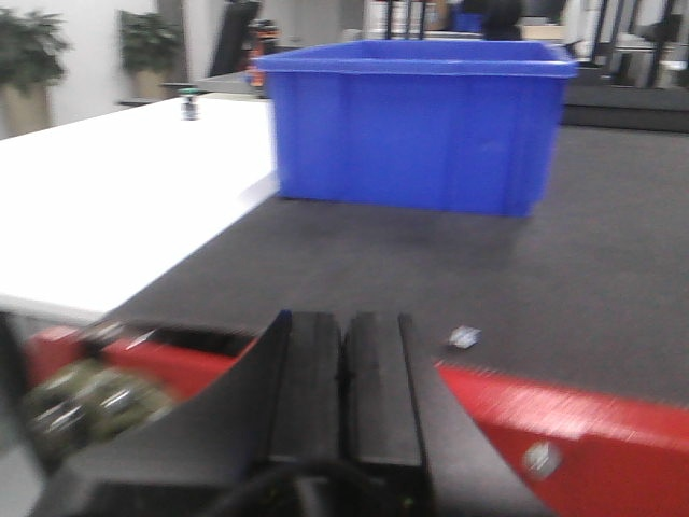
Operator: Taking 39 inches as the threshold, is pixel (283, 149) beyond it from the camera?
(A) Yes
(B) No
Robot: (B)
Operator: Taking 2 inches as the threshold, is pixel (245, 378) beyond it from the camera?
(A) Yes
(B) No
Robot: (A)
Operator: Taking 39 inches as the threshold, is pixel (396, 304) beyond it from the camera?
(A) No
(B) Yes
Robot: (A)
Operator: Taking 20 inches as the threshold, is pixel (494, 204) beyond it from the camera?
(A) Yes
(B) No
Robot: (A)
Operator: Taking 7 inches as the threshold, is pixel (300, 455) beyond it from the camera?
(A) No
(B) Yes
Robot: (A)
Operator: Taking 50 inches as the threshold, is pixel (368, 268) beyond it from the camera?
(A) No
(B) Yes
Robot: (A)
